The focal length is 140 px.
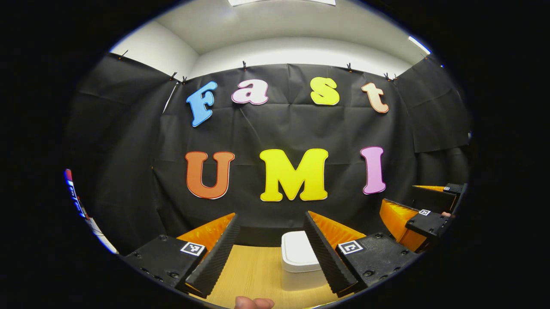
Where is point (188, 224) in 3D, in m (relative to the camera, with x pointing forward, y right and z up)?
(0.603, -0.503, -0.445)

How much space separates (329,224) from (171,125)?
93.9 cm

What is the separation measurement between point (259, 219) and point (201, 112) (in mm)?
738

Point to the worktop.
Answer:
[254, 270]

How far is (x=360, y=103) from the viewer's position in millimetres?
654

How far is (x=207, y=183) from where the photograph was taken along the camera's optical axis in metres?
0.635

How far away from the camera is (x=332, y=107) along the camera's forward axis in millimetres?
674

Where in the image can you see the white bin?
(298, 261)

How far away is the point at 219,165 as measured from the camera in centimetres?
65.6

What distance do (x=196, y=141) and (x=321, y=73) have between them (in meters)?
0.910

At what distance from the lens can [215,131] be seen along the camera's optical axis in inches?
26.86

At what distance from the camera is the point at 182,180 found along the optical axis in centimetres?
62.7

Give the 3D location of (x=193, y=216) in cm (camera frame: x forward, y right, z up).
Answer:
(60.6, -45.2, -37.3)

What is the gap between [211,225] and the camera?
0.103 m

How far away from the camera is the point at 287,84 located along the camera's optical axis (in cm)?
70.7

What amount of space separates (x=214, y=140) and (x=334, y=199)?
0.697 meters
